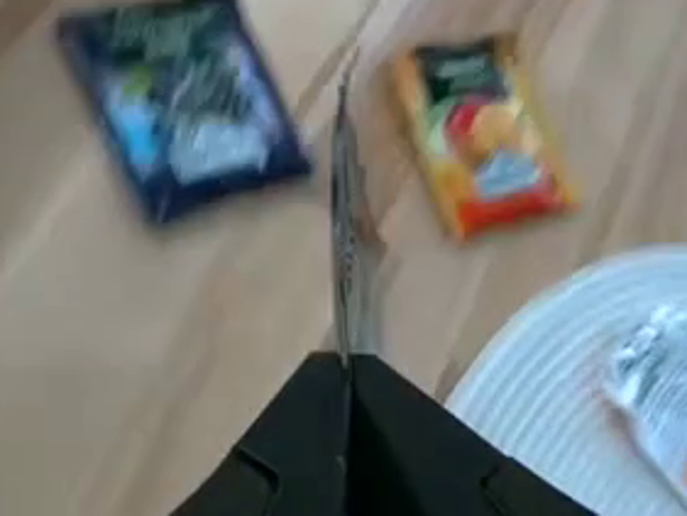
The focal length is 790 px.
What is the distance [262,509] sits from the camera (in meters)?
0.064

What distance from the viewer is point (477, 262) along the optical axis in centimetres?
29.7

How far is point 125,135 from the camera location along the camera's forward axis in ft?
0.799

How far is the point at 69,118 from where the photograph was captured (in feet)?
0.790

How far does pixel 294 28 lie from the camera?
0.289 metres

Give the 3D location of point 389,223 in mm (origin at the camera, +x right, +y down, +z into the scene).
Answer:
(16, -12, 284)

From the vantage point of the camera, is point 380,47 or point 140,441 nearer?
point 140,441

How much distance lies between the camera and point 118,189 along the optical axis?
0.242 metres

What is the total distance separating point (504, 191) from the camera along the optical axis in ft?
1.008

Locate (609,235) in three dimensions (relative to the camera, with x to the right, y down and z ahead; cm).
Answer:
(10.8, -0.9, 33.1)

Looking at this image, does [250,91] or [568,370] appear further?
[568,370]

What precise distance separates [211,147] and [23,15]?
7.2 cm

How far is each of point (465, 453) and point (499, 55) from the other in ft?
0.898

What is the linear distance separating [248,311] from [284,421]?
0.171 m

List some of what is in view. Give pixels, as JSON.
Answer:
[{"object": "thin flat foil sachet", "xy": [350, 240]}]

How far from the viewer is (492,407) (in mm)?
282

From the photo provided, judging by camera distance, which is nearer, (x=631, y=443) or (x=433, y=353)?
(x=433, y=353)

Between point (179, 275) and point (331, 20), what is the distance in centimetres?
11.8
